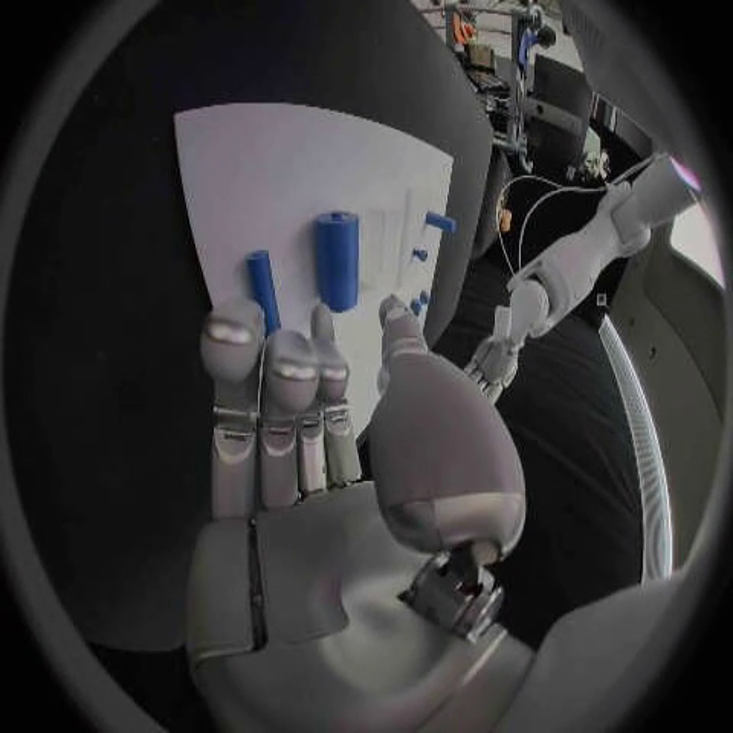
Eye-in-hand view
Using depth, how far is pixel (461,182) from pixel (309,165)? 0.386 m.
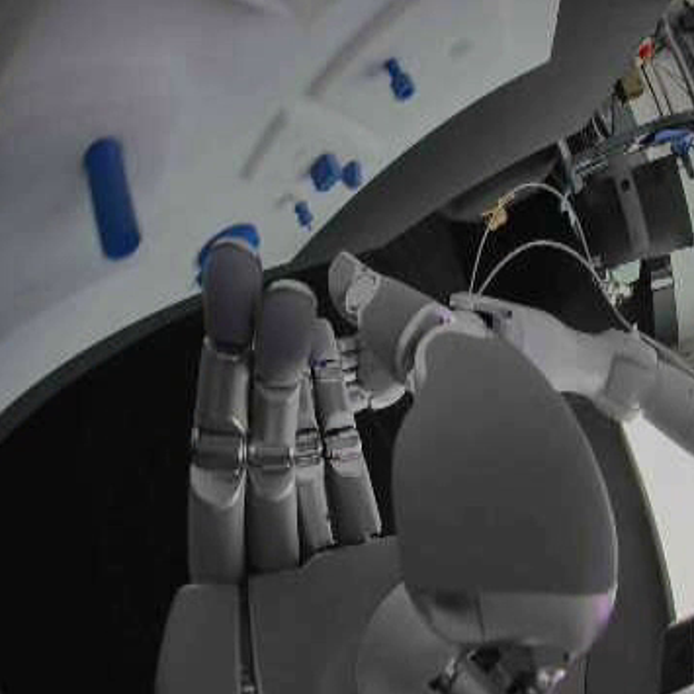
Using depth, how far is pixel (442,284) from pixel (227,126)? 2.098 m.
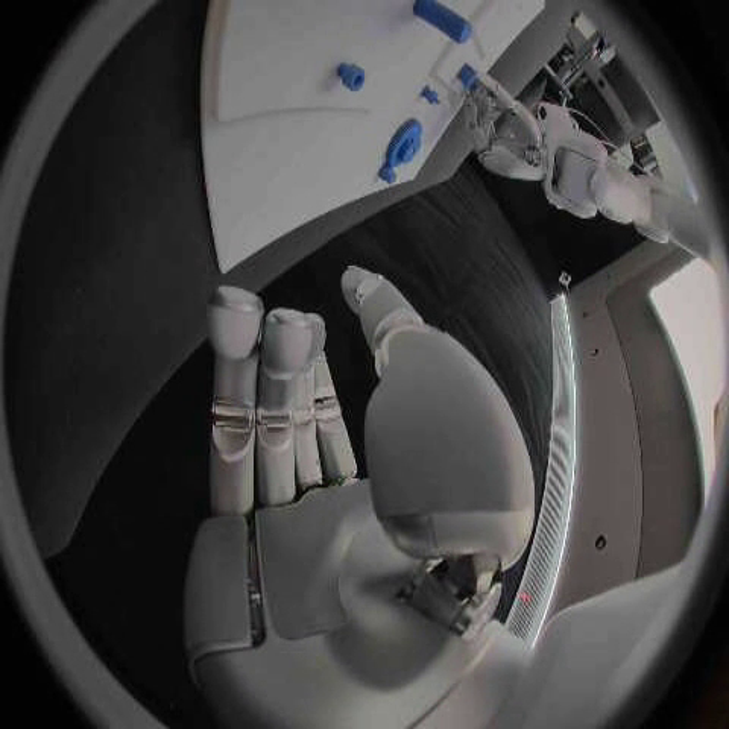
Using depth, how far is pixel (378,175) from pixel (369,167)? 0.036 m.
